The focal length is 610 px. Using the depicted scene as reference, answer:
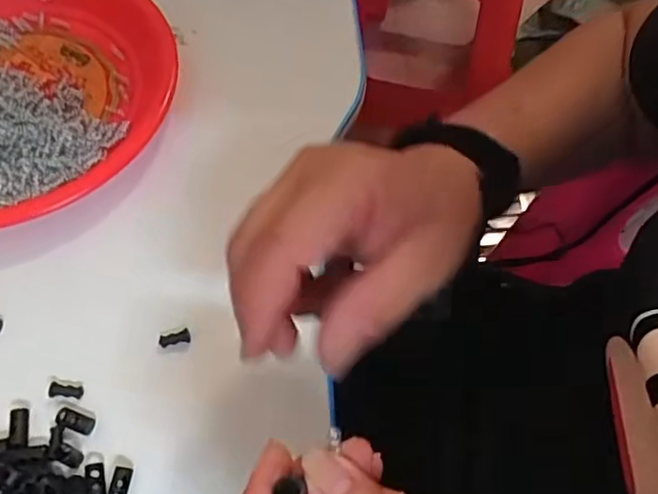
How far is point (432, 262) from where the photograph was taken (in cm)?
22.6

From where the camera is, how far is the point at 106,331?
333 mm

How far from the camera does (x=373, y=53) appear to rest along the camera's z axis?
1406 millimetres

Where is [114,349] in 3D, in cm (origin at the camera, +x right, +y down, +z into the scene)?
(-11.6, 5.6, 32.9)

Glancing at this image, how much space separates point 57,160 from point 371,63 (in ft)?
3.716

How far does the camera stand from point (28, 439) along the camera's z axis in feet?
1.000

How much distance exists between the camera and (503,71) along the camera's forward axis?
1.325 metres

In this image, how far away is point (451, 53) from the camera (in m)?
1.405

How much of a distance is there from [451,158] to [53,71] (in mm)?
309

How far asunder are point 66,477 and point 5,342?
0.085 m

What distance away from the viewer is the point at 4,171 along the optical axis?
36.6cm

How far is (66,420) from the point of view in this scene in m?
0.309

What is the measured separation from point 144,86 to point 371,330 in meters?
0.274

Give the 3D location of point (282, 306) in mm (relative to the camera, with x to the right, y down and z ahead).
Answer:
(-16, 21, 211)

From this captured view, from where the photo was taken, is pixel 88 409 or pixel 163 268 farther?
pixel 163 268

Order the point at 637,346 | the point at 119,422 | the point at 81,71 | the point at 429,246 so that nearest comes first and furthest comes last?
the point at 429,246 → the point at 637,346 → the point at 119,422 → the point at 81,71

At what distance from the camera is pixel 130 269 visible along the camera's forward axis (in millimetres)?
347

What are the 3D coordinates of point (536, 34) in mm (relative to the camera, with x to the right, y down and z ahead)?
(409, -419, 1196)

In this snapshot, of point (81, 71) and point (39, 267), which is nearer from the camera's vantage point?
point (39, 267)

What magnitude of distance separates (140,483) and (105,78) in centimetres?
27.2

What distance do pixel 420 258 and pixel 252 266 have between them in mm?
62

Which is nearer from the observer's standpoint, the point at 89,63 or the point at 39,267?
the point at 39,267

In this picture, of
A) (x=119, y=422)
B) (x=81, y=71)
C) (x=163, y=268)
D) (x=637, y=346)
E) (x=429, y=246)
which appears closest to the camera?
(x=429, y=246)
